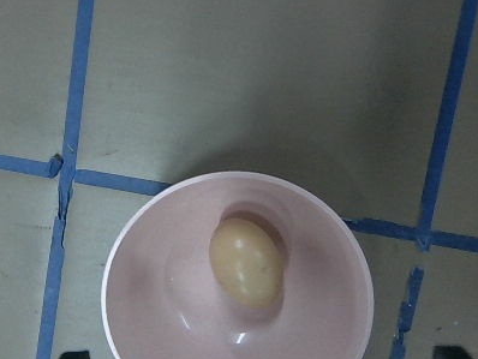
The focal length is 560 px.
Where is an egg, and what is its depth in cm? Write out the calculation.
Location: (248, 258)
Opposite edges: (220, 222), (273, 302)
Apparent size = √((273 - 220)² + (302 - 222)²) = 96 px
Physical size ≈ 5.9 cm
Depth = focal length × physical size / apparent size = 560 × 5.9 / 96 = 34.4 cm
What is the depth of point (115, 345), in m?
0.300
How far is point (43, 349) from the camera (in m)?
0.383
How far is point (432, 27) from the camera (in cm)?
34.5
